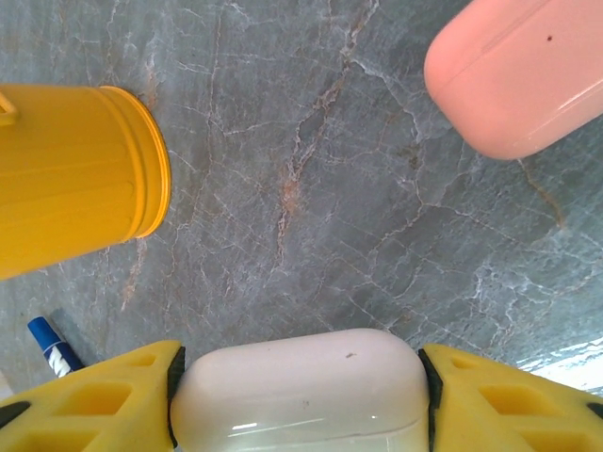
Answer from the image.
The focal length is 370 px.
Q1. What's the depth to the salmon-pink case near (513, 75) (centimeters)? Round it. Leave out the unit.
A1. 9

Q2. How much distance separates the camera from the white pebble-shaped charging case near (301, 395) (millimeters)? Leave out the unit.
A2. 74

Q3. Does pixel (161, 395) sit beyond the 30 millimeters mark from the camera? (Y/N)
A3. Y

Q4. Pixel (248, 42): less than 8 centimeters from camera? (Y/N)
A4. N

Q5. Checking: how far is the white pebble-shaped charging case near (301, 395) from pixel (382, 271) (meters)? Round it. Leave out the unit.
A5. 0.09

